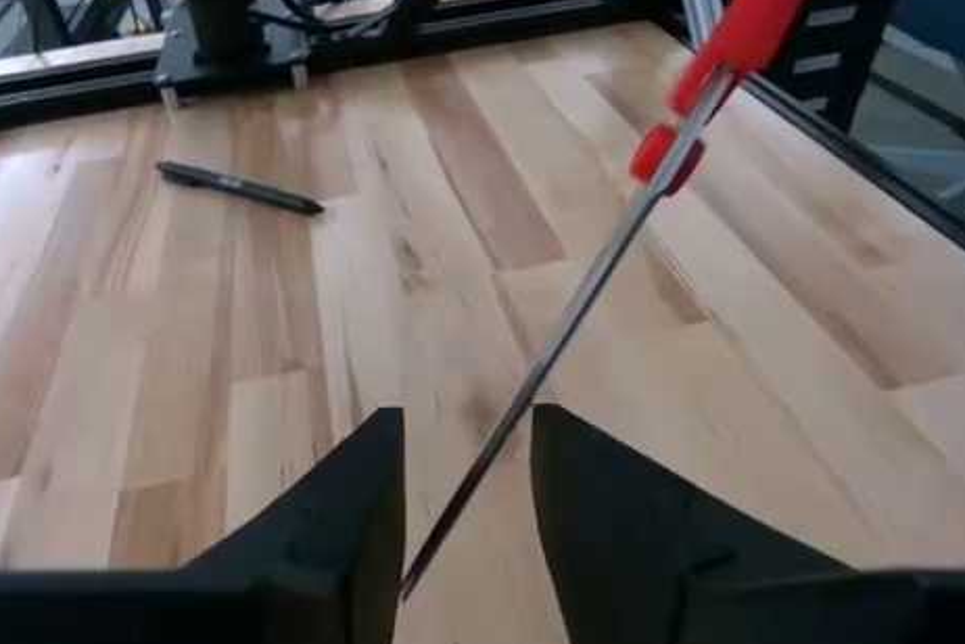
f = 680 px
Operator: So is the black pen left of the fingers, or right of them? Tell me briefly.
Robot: Left, no doubt.
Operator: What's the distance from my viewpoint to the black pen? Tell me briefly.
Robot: Estimated at 45.8cm.
